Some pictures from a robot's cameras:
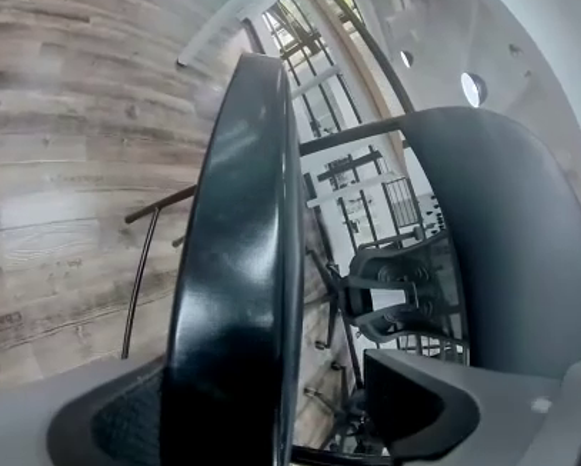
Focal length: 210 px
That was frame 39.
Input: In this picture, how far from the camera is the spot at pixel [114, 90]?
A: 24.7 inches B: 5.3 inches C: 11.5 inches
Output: A
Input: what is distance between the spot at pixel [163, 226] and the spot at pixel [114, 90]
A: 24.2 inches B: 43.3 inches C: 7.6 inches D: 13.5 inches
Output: A
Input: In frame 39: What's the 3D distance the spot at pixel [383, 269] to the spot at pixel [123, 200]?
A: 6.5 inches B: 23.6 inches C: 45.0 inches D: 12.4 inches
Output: C
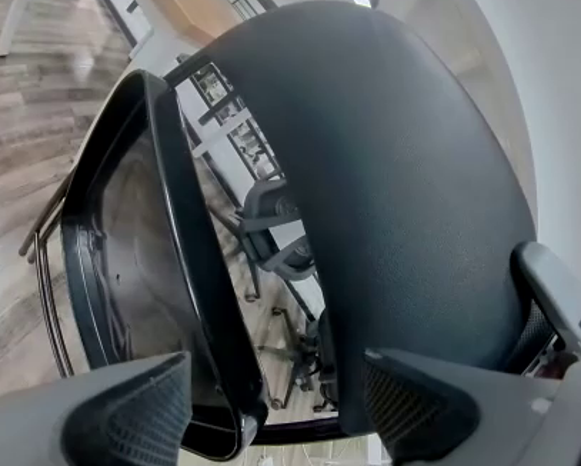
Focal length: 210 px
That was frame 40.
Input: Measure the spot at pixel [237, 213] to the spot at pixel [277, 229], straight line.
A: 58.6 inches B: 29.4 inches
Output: B
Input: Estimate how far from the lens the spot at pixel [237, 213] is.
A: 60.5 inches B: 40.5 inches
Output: A
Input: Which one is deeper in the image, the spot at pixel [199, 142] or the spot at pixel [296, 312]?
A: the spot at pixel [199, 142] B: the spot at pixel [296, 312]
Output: B
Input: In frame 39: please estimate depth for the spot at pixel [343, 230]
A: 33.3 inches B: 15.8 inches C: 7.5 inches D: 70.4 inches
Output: D
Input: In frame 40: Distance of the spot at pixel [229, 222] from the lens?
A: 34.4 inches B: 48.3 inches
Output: B
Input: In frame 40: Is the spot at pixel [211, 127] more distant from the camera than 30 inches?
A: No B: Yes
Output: B
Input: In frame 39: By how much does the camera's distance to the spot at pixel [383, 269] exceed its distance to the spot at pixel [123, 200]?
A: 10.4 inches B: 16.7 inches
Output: B
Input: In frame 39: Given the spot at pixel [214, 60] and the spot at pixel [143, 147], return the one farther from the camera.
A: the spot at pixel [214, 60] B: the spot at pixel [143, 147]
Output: A
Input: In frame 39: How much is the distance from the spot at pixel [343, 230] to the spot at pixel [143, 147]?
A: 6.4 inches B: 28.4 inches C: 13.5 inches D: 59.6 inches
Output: D
